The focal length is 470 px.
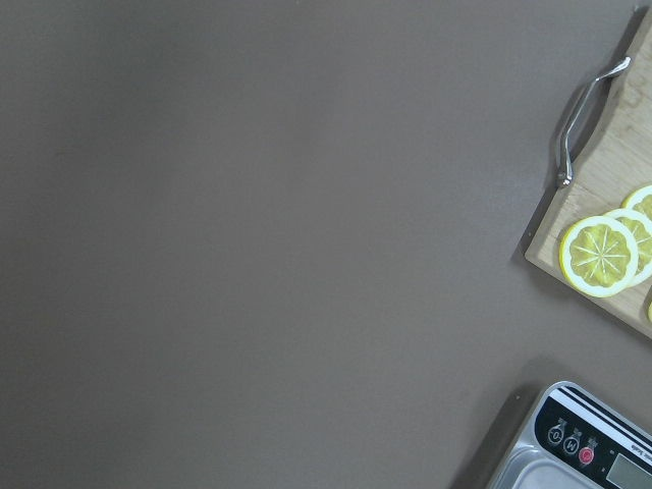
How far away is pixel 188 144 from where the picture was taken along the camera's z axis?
12.34 inches

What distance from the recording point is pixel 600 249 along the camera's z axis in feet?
1.109

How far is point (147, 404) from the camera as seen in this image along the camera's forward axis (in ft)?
0.996

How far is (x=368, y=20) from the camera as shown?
0.338 m

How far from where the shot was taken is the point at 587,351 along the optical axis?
0.360 meters

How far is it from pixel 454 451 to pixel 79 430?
0.827ft

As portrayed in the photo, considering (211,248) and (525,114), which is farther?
(525,114)

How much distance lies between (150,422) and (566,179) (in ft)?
1.100

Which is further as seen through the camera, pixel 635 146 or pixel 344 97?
pixel 635 146

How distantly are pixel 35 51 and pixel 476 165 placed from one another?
0.306m

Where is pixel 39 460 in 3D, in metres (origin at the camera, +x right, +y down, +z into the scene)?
(-0.178, 0.132, 0.291)

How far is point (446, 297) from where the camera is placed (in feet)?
1.121

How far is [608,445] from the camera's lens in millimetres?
339

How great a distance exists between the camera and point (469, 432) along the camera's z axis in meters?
0.342

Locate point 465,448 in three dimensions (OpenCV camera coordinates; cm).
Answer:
(10.0, 14.5, 34.1)

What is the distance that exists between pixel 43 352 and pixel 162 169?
136 millimetres

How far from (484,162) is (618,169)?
0.332ft

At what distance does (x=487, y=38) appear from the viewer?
1.160 ft

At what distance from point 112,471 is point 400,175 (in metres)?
0.272

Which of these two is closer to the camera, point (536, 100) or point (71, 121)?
point (71, 121)

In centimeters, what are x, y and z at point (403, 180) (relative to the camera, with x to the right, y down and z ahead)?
(5.5, -4.8, 33.9)
